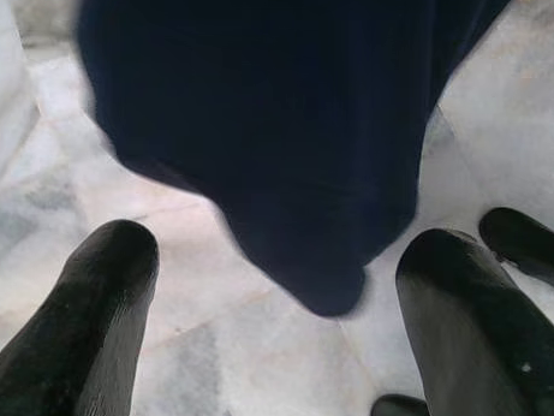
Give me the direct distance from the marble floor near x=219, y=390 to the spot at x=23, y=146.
approximately 20.9 inches
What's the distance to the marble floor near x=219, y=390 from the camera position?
approximately 26.0 inches
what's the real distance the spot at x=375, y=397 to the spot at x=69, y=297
approximately 24.7 inches
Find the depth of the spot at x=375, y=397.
approximately 24.8 inches
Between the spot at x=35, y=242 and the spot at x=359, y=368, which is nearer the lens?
the spot at x=359, y=368
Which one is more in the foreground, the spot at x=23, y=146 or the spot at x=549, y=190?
the spot at x=549, y=190
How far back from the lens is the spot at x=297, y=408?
approximately 25.1 inches
